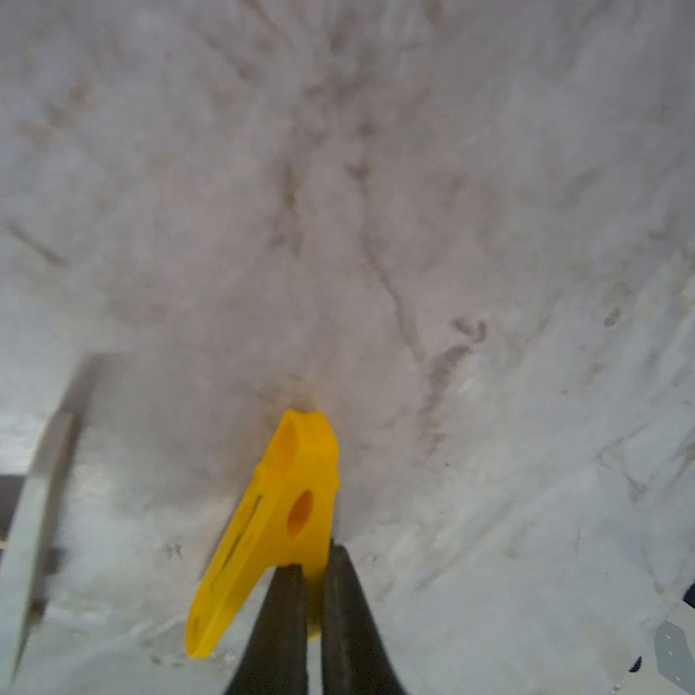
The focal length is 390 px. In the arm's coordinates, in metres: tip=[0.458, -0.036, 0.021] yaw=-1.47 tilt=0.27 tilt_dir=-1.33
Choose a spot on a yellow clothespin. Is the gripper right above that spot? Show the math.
Yellow clothespin: pixel (266, 529)
Going straight down, the gripper lands at: (313, 550)
Error right in the picture ~ -0.013 m
Error up in the picture ~ 0.023 m
Picture right, in the arm's axes = (cos(yaw), sin(yaw)) = (cos(-1.47), sin(-1.47)) = (0.101, -0.995)
Picture up, in the arm's axes = (-sin(yaw), cos(yaw)) = (0.995, 0.101)
Move = error right * picture right + error up * picture up = -0.013 * (0.101, -0.995) + 0.023 * (0.995, 0.101) = (0.022, 0.015) m
Goal = tip + move = (0.458, -0.036) + (0.022, 0.015) = (0.480, -0.021) m
Length of the move = sqrt(0.022**2 + 0.015**2) = 0.027 m
Lined up (within 0.02 m)? 0.027 >= 0.02, so no
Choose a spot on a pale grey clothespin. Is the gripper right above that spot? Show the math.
Pale grey clothespin: pixel (15, 541)
Going straight down, the gripper lands at: (313, 550)
Error right in the picture ~ -0.053 m
Error up in the picture ~ 0.032 m
Picture right, in the arm's axes = (cos(yaw), sin(yaw)) = (cos(-1.47), sin(-1.47)) = (0.101, -0.995)
Picture up, in the arm's axes = (-sin(yaw), cos(yaw)) = (0.995, 0.101)
Move = error right * picture right + error up * picture up = -0.053 * (0.101, -0.995) + 0.032 * (0.995, 0.101) = (0.026, 0.056) m
Goal = tip + move = (0.458, -0.036) + (0.026, 0.056) = (0.484, 0.020) m
Length of the move = sqrt(0.026**2 + 0.056**2) = 0.062 m
Lined up (within 0.02 m)? 0.062 >= 0.02, so no
